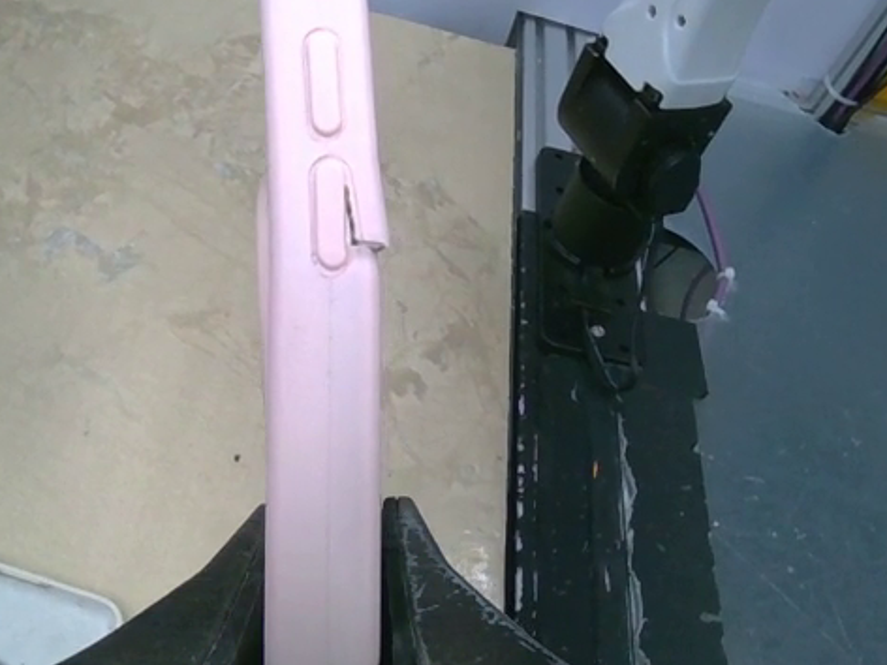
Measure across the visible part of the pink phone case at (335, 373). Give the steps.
Actual span ≈ 1.1 cm
Endpoints: (264, 374), (377, 373)
Span in the image = √((377 - 264)² + (374 - 373)²) = 113 px
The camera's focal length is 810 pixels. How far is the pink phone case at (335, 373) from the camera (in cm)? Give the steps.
Distance = focal length × actual span / span in the image = 810 × 1.1 / 113 = 7.9 cm
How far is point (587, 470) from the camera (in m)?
0.460
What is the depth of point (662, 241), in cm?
58.6
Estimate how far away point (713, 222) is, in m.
0.601
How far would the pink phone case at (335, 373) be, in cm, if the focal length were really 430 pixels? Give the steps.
Distance = focal length × actual span / span in the image = 430 × 1.1 / 113 = 4.2 cm
